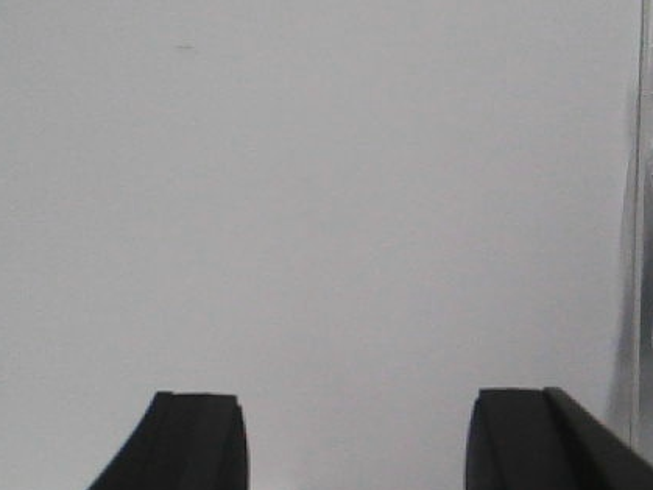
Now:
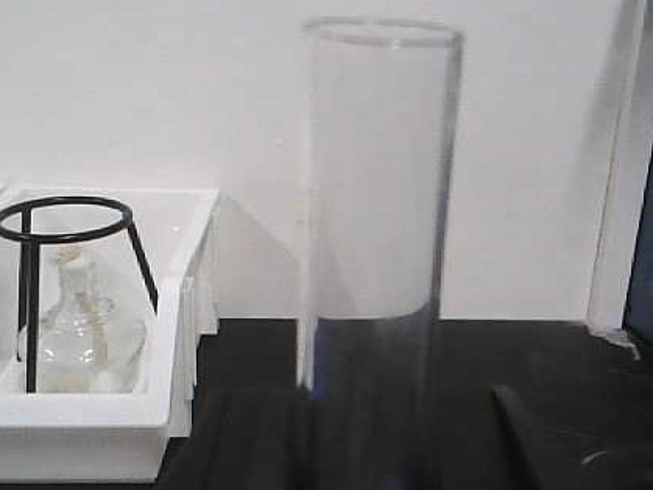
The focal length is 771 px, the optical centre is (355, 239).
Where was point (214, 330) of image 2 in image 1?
out of view
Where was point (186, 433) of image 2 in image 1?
out of view
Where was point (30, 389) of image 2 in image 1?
out of view
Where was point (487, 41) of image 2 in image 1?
[513, 368]
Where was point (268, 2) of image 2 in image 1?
[337, 349]
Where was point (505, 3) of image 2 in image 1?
[525, 339]
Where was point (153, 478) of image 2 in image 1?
out of view
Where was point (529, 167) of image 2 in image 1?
hidden
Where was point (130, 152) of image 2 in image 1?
hidden
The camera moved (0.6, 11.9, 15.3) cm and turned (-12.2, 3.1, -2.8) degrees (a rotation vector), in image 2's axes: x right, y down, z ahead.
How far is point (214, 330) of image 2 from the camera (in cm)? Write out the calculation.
Same point in image 1: out of view, so can't triangulate
Estimated depth ≈ 61.5 cm
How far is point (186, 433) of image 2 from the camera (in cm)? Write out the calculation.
Same point in image 1: out of view, so can't triangulate
Estimated depth ≈ 48.5 cm
